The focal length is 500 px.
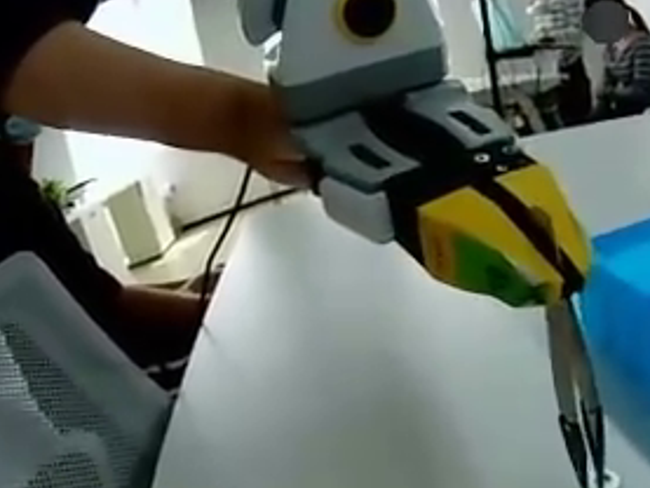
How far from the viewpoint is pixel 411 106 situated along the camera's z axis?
0.681 ft

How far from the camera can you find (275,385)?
321 millimetres

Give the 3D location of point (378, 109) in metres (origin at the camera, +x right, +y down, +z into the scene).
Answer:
(0.021, -0.059, 0.212)

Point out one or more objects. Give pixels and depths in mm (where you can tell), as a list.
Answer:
- tweezers (571, 385)
- washer (601, 482): 155 mm

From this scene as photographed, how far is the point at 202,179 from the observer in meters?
4.583

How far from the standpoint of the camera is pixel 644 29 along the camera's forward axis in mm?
1801

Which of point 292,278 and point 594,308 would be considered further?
point 292,278

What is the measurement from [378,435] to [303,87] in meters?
0.170

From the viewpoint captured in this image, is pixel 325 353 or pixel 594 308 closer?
pixel 594 308

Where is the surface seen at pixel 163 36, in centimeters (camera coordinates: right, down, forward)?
(-164.4, -191.4, 424.4)

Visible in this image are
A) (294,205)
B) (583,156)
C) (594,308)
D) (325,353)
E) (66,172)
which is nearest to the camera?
(594,308)

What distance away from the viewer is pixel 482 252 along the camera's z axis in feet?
0.443

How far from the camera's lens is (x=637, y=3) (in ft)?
10.850

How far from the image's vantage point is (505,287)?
0.133 meters

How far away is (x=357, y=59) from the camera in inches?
7.82

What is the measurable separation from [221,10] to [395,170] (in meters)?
4.683

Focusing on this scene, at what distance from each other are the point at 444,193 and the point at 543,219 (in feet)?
0.106

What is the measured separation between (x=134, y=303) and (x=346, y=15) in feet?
2.465
